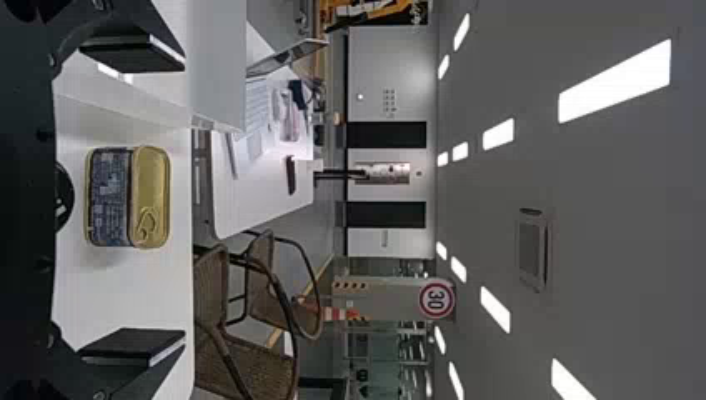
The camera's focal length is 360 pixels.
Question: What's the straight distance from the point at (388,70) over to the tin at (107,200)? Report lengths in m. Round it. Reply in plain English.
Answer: The segment joining the point at (388,70) and the tin at (107,200) has a length of 8.2 m.

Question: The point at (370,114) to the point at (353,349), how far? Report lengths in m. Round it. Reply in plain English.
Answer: The point at (353,349) lies at a distance from the point at (370,114) of about 5.1 m.

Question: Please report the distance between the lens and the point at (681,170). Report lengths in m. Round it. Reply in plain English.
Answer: The distance from the camera to the point at (681,170) is 2.0 m.

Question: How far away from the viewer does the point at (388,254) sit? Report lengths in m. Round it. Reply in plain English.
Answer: The point at (388,254) is at a depth of 8.3 m.

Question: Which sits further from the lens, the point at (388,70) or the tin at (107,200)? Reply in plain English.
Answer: Comparing the tin at (107,200) with the point at (388,70), the object at greater depth is the point at (388,70).

